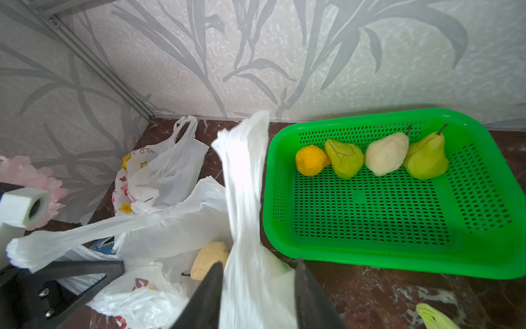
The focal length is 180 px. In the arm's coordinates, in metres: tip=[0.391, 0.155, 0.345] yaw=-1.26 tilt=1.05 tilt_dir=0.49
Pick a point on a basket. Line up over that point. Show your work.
Basket: at (446, 224)
Where the gripper would land: (306, 285)
Error right in the image ≈ 0.265 m
Error up in the image ≈ 0.091 m
Image right, in the arm's axes = (cos(yaw), sin(yaw)) = (cos(-1.26), sin(-1.26)) = (0.306, -0.952)
Image up, in the arm's axes = (-sin(yaw), cos(yaw)) = (0.952, 0.306)
Move = error right · image right + error up · image up = 0.265 · (0.306, -0.952) + 0.091 · (0.952, 0.306) = (0.168, -0.224) m
Target = tip + move = (0.391, 0.155) + (0.168, -0.224) = (0.559, -0.069) m
Distance to move = √(0.168² + (-0.224)²) = 0.280 m
Lined up before moving (within 0.02 m)? 0.280 ≥ 0.02, so no
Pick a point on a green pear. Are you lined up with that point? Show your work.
Green pear: at (426, 162)
Where the gripper would land: (306, 285)
Error right in the image ≈ 0.250 m
Error up in the image ≈ 0.186 m
Image right, in the arm's axes = (cos(yaw), sin(yaw)) = (cos(-1.26), sin(-1.26)) = (0.306, -0.952)
Image up, in the arm's axes = (-sin(yaw), cos(yaw)) = (0.952, 0.306)
Move = error right · image right + error up · image up = 0.250 · (0.306, -0.952) + 0.186 · (0.952, 0.306) = (0.254, -0.181) m
Target = tip + move = (0.391, 0.155) + (0.254, -0.181) = (0.645, -0.026) m
Distance to move = √(0.254² + (-0.181)²) = 0.312 m
Lined up (within 0.02 m)? 0.312 ≥ 0.02, so no
